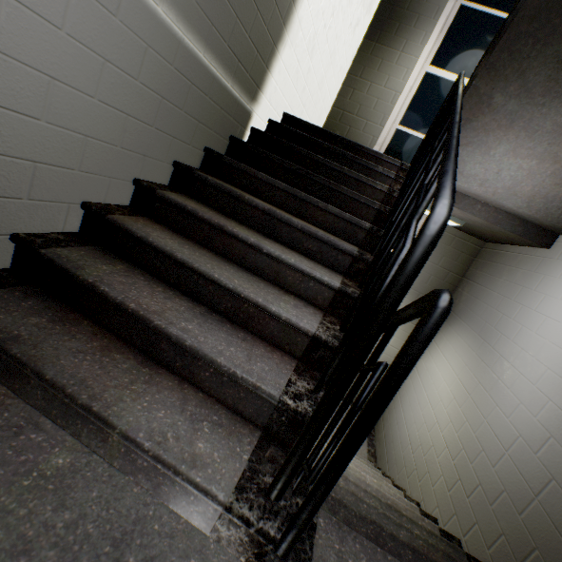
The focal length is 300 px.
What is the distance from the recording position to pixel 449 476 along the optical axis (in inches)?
108

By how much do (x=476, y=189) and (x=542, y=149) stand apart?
1.98ft

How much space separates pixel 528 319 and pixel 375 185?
187cm

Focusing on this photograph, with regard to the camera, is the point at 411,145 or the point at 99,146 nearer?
the point at 99,146

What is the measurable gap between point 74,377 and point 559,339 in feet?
10.2

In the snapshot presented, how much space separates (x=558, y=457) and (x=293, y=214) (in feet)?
7.42

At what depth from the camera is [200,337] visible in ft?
3.98

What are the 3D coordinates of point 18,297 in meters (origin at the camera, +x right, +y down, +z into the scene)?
(-1.06, 0.06, 1.21)

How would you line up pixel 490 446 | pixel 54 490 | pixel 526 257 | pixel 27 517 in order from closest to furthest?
pixel 27 517, pixel 54 490, pixel 490 446, pixel 526 257

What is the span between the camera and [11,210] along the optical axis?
1248 millimetres

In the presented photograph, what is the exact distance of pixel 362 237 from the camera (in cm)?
211

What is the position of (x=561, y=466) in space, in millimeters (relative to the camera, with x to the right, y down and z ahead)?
(1673, 1105, 1869)

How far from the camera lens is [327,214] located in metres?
2.14

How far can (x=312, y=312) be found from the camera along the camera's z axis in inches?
60.8

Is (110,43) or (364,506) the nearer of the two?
(110,43)

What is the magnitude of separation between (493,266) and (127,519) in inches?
177

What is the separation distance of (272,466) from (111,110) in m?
1.69

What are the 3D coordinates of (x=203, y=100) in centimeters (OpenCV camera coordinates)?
(-51, -120, 199)

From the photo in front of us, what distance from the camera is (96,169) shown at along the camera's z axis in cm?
152

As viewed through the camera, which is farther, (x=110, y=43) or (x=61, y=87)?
(x=110, y=43)

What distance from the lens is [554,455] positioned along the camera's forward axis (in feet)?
6.37

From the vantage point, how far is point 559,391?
2135 mm

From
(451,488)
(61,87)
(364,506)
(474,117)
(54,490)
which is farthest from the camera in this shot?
(451,488)
